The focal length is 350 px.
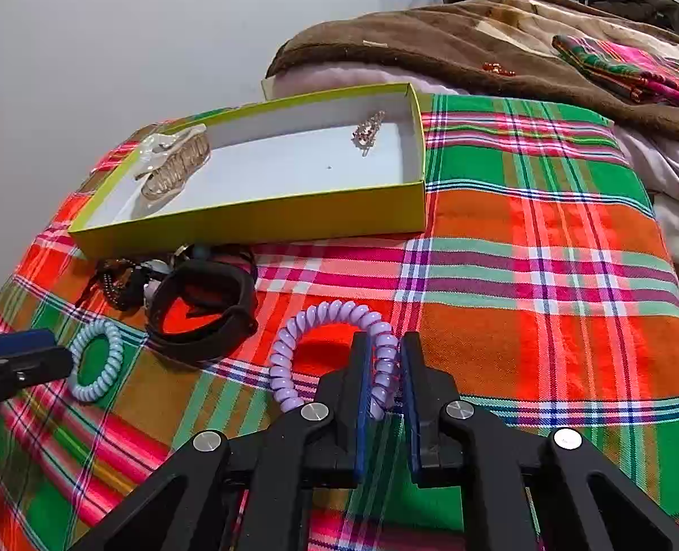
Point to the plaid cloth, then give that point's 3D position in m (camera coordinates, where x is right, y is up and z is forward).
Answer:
(527, 244), at (0.097, 0.016, 0.162)

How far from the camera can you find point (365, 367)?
0.328ft

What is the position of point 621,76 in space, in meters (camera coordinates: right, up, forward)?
(0.415, 0.299, 0.330)

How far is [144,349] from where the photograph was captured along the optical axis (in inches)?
6.75

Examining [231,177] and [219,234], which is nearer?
[219,234]

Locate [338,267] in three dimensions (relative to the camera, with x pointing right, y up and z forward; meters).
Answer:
(0.000, 0.004, 0.182)

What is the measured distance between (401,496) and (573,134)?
0.283 m

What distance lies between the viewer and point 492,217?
0.587ft

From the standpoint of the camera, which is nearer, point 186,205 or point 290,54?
point 186,205

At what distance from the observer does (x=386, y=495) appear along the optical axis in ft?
0.353

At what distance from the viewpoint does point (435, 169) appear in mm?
217

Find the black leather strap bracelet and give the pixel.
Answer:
[204, 312]

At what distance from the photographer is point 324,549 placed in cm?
9.7

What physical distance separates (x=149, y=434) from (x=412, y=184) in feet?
0.580

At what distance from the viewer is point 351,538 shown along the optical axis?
0.323 ft

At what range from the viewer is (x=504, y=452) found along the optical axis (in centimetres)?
5.9

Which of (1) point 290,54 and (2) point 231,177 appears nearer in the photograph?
(2) point 231,177

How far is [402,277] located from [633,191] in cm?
17.6

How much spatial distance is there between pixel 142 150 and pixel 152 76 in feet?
2.751

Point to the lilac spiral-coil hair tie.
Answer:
(329, 351)
